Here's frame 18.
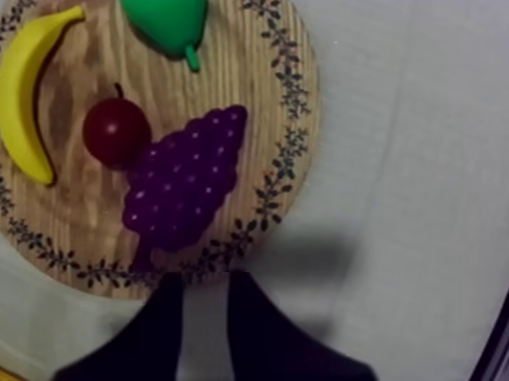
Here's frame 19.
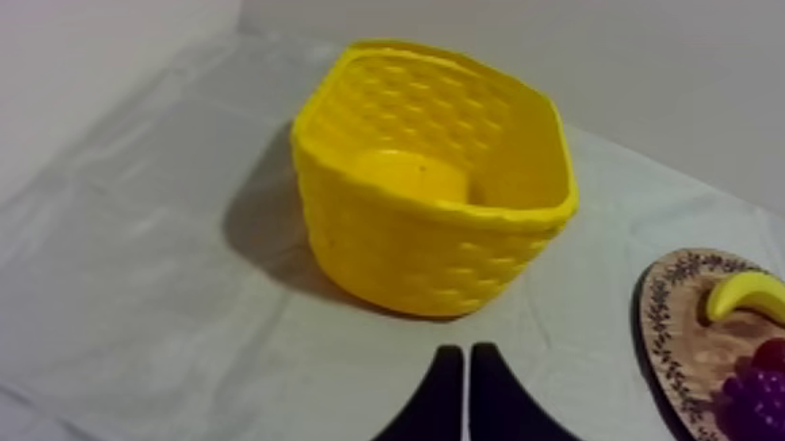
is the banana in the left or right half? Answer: right
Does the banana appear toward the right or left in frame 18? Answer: left
